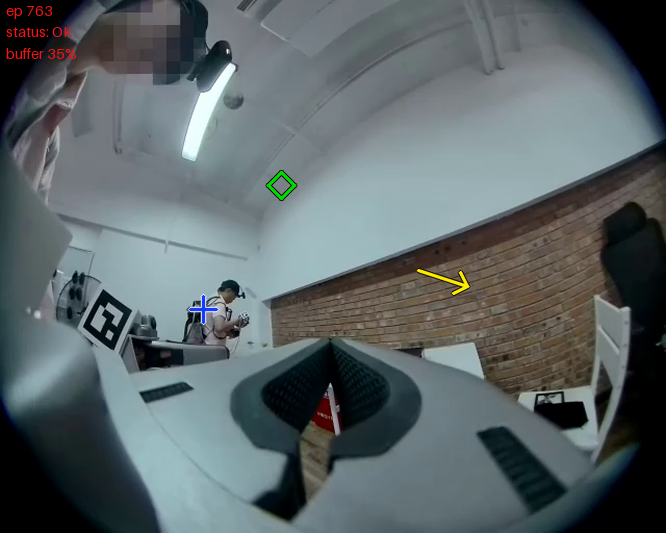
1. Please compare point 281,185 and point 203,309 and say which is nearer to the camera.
Point 203,309.
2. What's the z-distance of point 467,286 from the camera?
2.6 feet.
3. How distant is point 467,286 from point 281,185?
8.8 feet.
